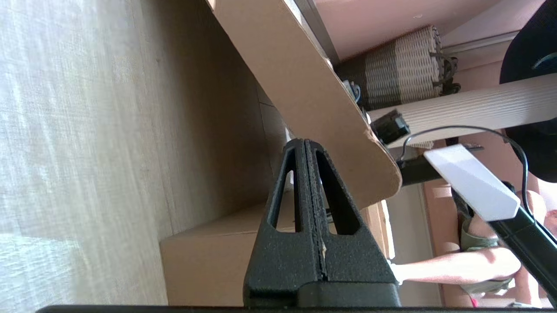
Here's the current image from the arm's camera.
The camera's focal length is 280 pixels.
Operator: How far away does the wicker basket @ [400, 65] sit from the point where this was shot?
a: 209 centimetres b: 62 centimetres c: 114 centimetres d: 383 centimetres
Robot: c: 114 centimetres
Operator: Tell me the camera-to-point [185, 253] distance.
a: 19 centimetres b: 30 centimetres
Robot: a: 19 centimetres
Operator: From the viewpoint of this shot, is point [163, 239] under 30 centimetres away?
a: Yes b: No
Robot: a: Yes
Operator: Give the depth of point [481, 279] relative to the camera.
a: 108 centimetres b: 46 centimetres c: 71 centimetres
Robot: a: 108 centimetres
